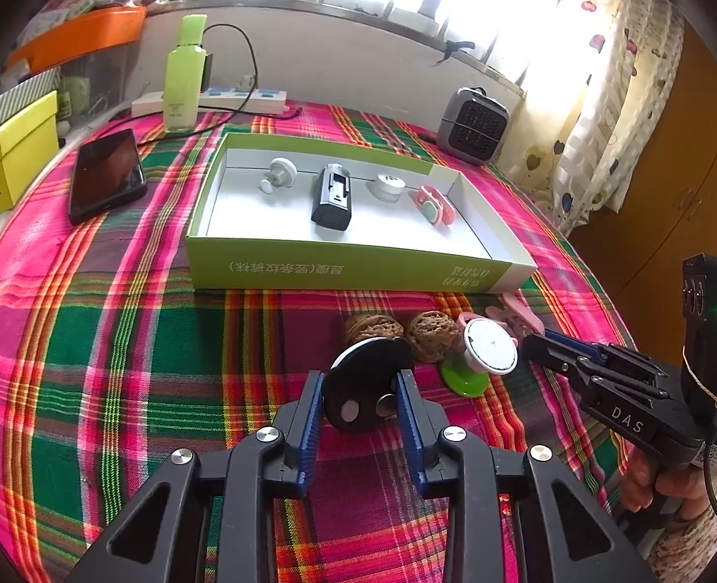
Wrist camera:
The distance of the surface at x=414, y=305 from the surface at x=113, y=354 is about 177 mm.
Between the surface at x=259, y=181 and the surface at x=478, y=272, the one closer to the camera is the surface at x=478, y=272.
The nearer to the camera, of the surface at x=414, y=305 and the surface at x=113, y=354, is the surface at x=113, y=354.
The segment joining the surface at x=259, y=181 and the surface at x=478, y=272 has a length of 187 mm.
